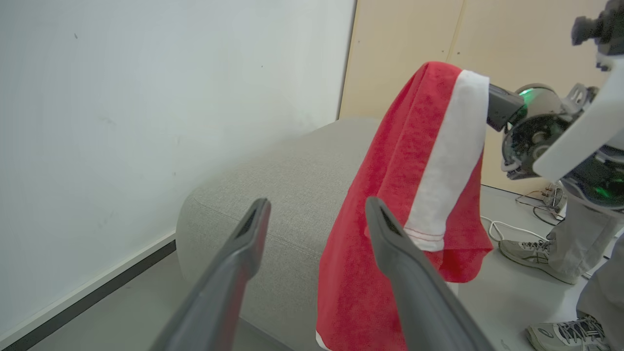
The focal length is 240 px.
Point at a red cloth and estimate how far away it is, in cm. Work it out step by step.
Position in the image: (410, 162)
Opposite edges: (349, 189), (491, 249)
Size in the image = sqrt((491 - 349)^2 + (249 - 189)^2) = 154 px
True size: about 14.0 cm
Depth = focal length * true size / size in the image = 240 * 14.0 / 154 = 21.8 cm
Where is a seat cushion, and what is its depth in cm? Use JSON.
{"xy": [300, 174], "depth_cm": 54.7}
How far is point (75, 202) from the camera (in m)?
0.488
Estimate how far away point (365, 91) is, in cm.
145.2
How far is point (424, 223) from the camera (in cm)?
20.8
